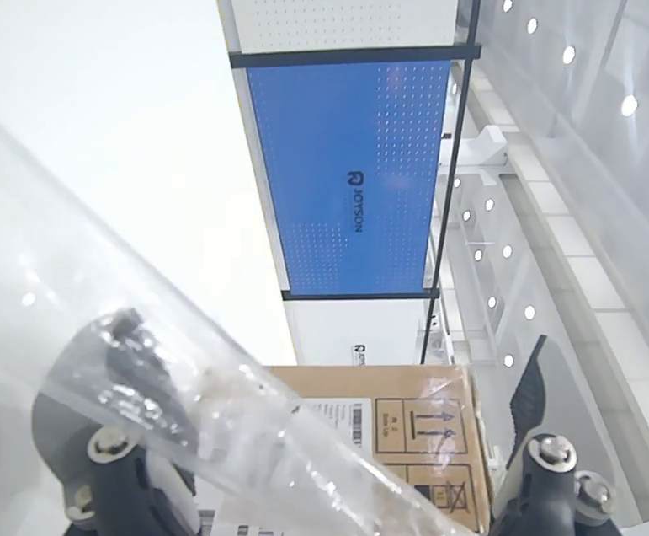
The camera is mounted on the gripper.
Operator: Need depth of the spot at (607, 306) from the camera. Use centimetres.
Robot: 702.3 centimetres.
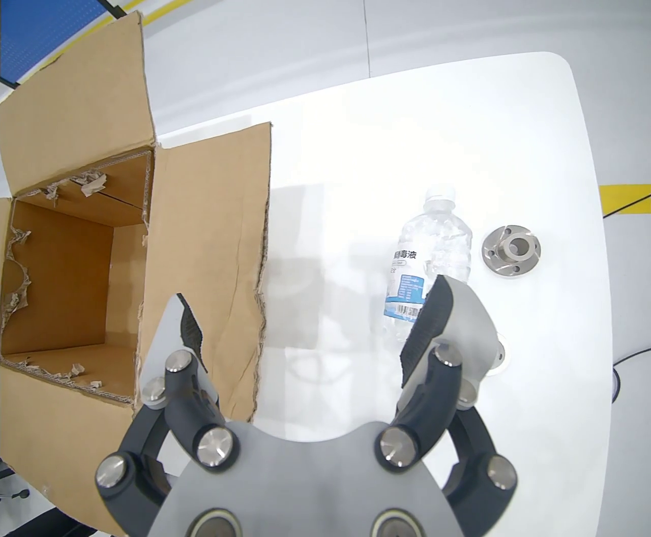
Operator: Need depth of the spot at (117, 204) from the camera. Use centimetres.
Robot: 33.1 centimetres.
